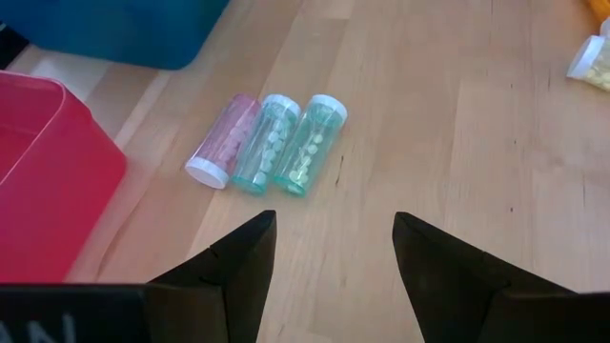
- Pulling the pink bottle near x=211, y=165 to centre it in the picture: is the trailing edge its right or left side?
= left
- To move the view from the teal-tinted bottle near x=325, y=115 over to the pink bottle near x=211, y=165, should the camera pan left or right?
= left
